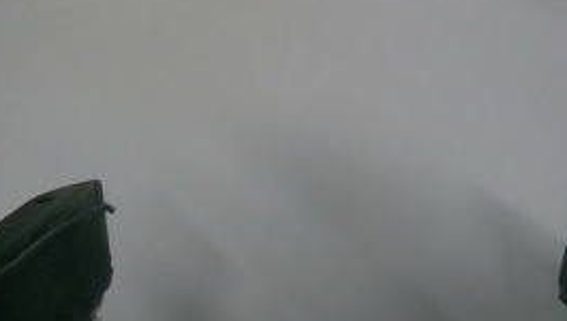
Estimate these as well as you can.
[request] Say which is nearer to the lens: the spot at (69, 200) or the spot at (433, 39).
[reply] The spot at (69, 200).
[request] Assess if the spot at (189, 294) is at a larger distance from the camera than the spot at (467, 13). Yes or no?
[reply] No.
[request] Need depth of the spot at (262, 22) from the camera.
[reply] 19.2 cm.
[request] Please report the distance between the lens and the spot at (221, 80).
[reply] 17.5 cm.
[request] 9 cm: is the spot at (461, 249) farther than that from the camera? Yes or no?
[reply] Yes.
